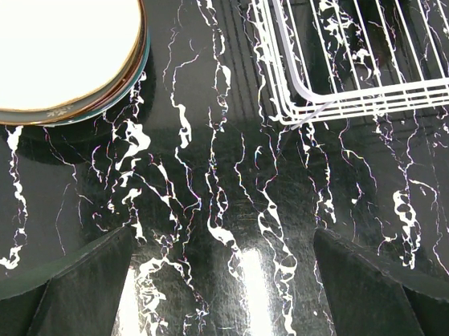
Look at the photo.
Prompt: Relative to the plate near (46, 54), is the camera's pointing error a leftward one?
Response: No.

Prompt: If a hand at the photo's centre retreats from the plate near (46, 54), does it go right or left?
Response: Right.

